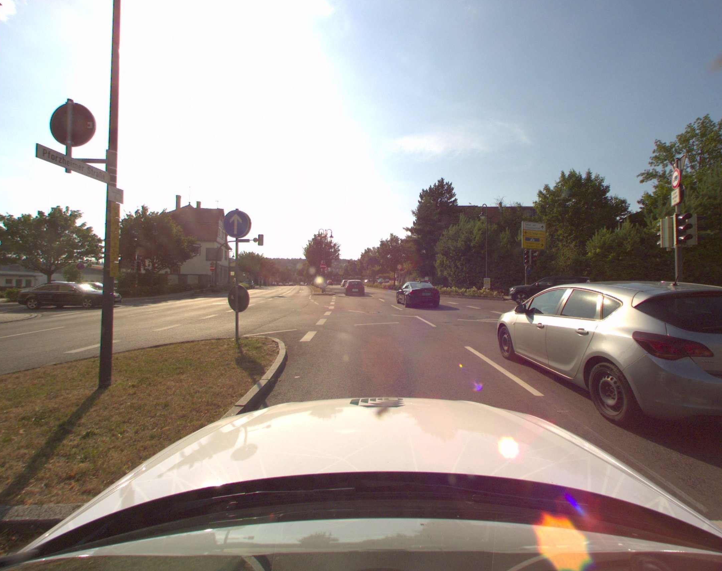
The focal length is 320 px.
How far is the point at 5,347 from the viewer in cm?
804

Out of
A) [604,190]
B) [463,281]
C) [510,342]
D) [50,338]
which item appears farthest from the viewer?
[604,190]

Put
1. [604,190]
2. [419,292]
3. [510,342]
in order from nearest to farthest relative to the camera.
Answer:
[510,342]
[419,292]
[604,190]

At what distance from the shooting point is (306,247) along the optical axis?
44.8m

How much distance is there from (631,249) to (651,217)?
2.00 metres

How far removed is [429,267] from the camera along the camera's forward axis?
38366 millimetres

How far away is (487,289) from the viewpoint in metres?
23.2

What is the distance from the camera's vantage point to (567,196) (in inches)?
1344

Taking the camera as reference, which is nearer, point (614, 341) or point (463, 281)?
point (614, 341)

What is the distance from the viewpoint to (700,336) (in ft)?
8.45

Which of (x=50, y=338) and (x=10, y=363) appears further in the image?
(x=50, y=338)

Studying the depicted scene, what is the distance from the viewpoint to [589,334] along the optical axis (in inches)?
142

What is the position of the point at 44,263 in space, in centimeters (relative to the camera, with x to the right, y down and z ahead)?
(-2638, -188, 2803)

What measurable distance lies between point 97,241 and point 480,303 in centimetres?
3234

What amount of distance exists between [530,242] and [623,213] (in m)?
23.5

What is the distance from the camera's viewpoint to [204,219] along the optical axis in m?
46.4

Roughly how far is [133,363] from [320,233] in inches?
1540

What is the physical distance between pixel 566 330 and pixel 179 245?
39101 mm

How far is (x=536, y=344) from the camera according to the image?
479cm

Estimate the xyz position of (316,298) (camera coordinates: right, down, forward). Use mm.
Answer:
(-3515, 1002, 26303)

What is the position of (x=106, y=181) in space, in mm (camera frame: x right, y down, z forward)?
(-3420, -1381, 4446)

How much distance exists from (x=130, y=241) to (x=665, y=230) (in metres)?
38.7

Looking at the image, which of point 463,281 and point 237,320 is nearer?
point 237,320
